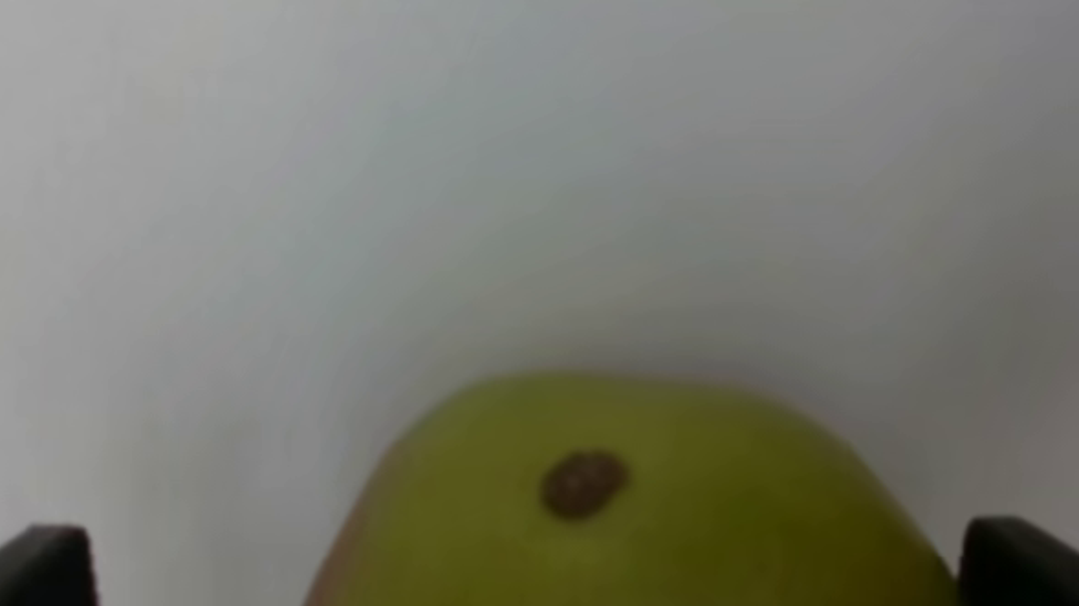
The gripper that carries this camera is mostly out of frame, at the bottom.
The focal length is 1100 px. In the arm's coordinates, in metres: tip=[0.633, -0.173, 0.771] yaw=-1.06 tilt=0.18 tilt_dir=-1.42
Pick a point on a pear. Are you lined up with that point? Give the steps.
Pear: pixel (623, 570)
Going straight down, the gripper lands at: (488, 431)
Error right in the picture ≈ 0.003 m
Error up in the picture ≈ 0.018 m, ignoring height (the point only appears below the landing spot because of the viewpoint)
Picture right, in the arm's axes = (cos(yaw), sin(yaw)) = (cos(-1.06), sin(-1.06)) = (0.489, -0.872)
Picture up, in the arm's axes = (-sin(yaw), cos(yaw)) = (0.872, 0.489)
Move = error right · picture right + error up · picture up = 0.003 · (0.489, -0.872) + 0.018 · (0.872, 0.489) = (0.017, 0.006) m
Target = tip + move = (0.633, -0.173) + (0.017, 0.006) = (0.650, -0.167) m
Distance to move = √(0.017² + 0.006²) = 0.018 m
Lined up (within 0.02 m)? 0.018 < 0.02, so yes
